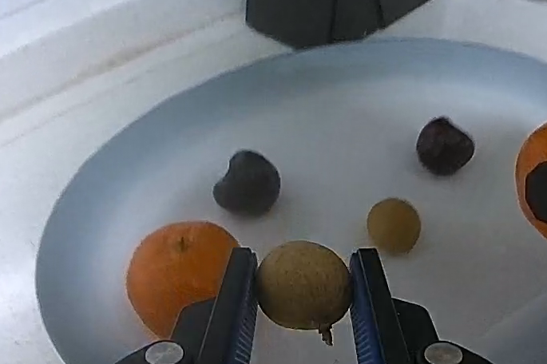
Input: After rotating the image 360 degrees, is the small orange fruit at <177, 264> on the left or right of the small brown round fruit at <394, 224>?
Output: Left
Input: Tapping the small orange fruit at <177, 264> on its right side as the camera sees it: will that move the small orange fruit at <177, 264> away from the small brown round fruit at <394, 224>?
Output: Yes
